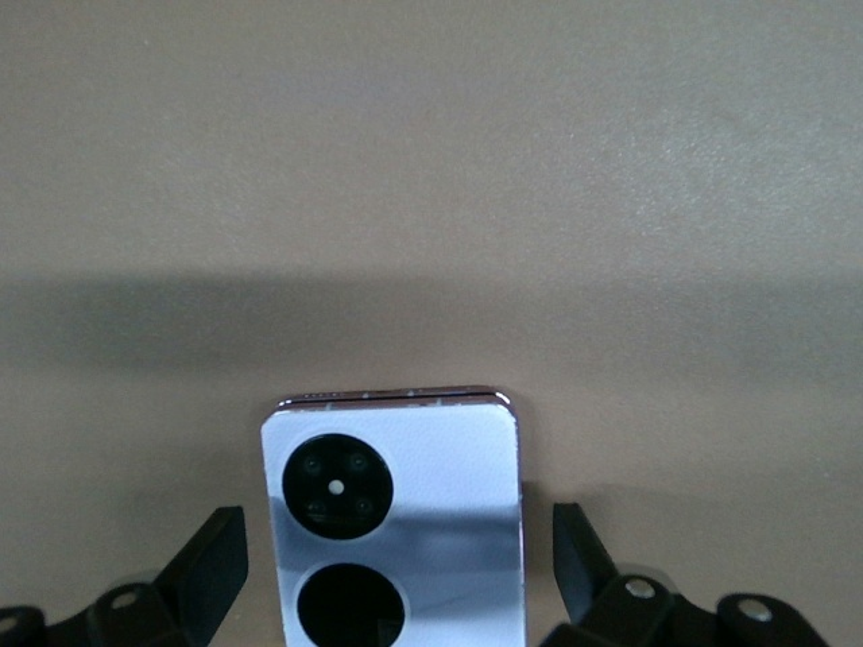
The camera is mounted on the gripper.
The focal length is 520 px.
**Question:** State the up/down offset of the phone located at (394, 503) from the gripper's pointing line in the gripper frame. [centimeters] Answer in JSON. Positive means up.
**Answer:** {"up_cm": 1.2}

